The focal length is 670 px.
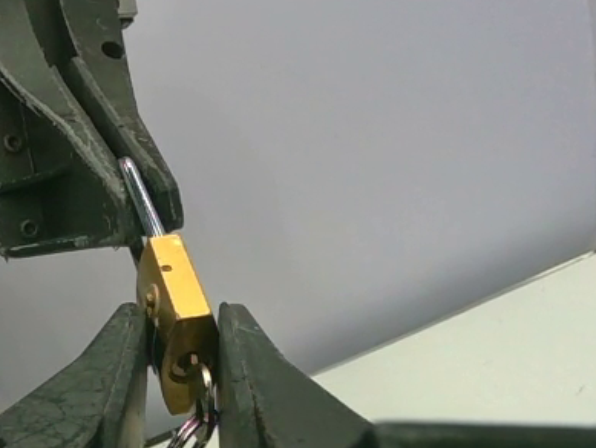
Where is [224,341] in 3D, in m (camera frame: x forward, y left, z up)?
(0.116, 0.013, -0.020)

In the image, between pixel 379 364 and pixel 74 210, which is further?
pixel 379 364

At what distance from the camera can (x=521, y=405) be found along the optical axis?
803 millimetres

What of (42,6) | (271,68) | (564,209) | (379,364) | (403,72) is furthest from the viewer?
(564,209)

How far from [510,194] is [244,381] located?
3.020 feet

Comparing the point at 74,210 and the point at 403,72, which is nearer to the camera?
the point at 74,210

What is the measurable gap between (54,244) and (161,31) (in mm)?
546

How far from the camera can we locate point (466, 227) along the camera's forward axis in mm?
962

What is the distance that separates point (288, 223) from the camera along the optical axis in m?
0.855

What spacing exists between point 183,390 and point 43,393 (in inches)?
1.76

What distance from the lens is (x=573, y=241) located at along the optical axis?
1.045m

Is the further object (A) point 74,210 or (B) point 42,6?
(B) point 42,6

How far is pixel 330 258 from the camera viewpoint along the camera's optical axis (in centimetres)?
90.1

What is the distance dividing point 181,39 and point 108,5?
1.651 ft

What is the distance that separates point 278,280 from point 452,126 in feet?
0.969

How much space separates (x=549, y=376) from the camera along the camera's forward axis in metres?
0.834

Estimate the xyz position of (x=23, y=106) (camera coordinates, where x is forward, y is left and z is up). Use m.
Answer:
(0.214, 0.092, 0.040)

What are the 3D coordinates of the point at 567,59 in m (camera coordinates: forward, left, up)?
(0.905, -0.336, 0.209)

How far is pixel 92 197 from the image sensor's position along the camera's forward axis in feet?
0.626

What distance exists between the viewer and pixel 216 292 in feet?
2.819

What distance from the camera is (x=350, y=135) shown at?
0.835m

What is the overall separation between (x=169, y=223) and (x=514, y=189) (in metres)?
0.859

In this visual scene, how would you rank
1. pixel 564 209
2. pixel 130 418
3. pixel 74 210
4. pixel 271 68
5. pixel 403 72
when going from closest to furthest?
1. pixel 130 418
2. pixel 74 210
3. pixel 271 68
4. pixel 403 72
5. pixel 564 209
